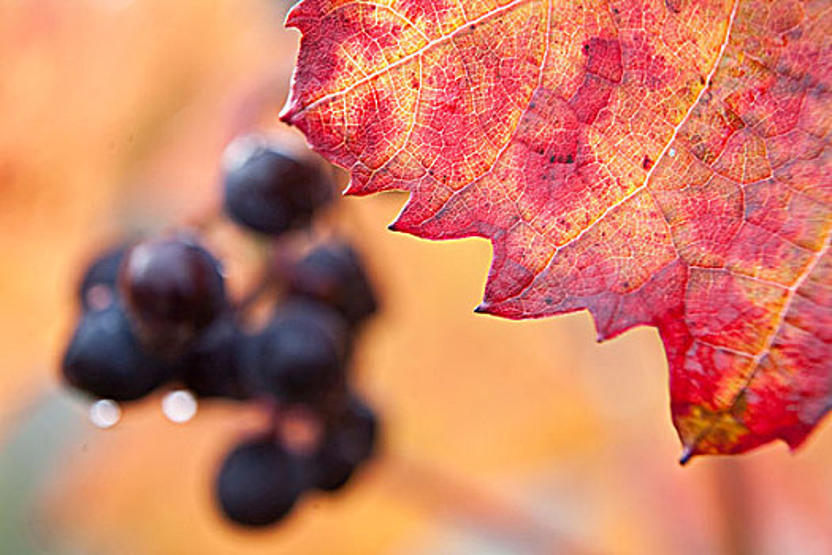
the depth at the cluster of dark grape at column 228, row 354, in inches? 6.2 in
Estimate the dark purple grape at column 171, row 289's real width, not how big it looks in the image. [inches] 0.4 in
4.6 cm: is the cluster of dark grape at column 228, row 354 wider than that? no
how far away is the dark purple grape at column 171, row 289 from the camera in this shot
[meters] 0.147 m
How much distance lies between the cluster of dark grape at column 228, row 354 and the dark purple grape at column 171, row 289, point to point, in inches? 0.5 in
